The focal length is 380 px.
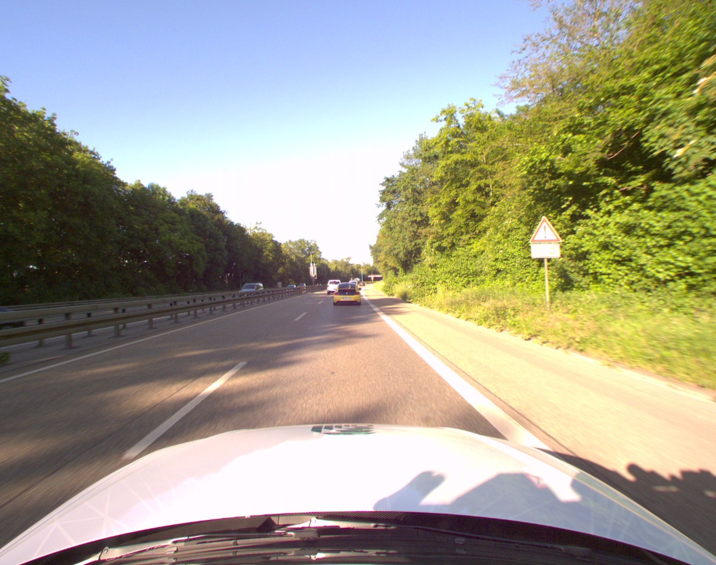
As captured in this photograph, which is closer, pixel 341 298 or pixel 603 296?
pixel 603 296

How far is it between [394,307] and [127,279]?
30968mm

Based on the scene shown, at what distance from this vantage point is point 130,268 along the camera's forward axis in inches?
1534

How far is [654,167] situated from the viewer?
11673 millimetres

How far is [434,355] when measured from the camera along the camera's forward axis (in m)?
7.87

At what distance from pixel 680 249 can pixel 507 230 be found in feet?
30.9

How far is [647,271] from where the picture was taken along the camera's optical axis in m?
10.5

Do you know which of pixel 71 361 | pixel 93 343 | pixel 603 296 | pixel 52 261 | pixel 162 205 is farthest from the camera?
pixel 162 205

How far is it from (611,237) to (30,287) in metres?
35.5

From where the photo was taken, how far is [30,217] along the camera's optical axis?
21.1 m

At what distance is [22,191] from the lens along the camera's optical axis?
2085 cm

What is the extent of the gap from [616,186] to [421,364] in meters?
10.3

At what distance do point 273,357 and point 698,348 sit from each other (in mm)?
6801

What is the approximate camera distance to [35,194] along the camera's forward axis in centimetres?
2145

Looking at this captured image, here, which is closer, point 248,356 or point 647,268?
point 248,356

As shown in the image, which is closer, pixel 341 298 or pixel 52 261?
pixel 341 298

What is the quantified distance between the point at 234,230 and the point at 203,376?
61.6 meters

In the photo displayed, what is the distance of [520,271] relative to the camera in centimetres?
1770

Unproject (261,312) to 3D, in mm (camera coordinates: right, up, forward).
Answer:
(-4935, -1489, 18981)

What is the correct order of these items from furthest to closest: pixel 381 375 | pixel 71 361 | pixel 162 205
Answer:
pixel 162 205 > pixel 71 361 > pixel 381 375

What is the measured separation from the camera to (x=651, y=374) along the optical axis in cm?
619

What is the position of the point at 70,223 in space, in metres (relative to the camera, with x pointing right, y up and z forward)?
(-20.74, 4.14, 26.19)

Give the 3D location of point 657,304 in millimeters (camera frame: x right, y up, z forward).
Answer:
(7272, -538, 9729)
